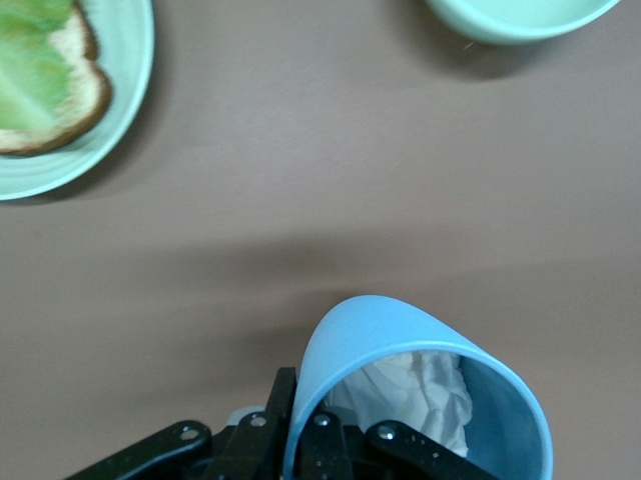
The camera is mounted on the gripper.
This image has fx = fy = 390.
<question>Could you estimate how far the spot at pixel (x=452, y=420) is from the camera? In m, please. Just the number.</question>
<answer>0.155</answer>
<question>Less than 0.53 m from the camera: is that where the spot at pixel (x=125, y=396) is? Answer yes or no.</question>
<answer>Yes</answer>
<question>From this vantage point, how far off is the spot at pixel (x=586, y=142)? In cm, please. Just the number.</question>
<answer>27.3</answer>
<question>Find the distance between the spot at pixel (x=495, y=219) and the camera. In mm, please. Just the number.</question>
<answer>276</answer>
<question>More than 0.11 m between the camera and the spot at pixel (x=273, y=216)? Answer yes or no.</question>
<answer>Yes</answer>
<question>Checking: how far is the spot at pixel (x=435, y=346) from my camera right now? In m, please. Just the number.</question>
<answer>0.117</answer>
